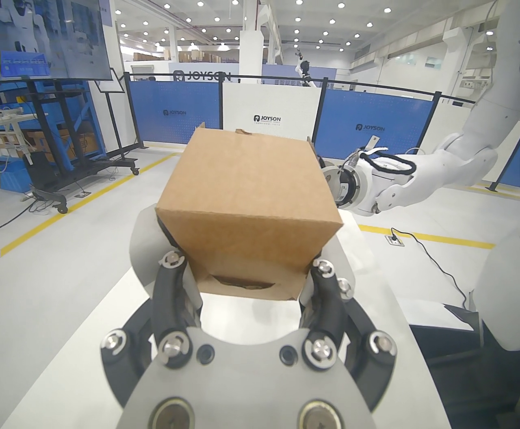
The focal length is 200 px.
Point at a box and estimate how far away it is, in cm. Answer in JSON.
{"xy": [248, 204], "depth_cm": 8.2}
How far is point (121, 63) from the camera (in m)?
2.731
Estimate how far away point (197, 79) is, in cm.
283.9
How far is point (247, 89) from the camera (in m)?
2.678
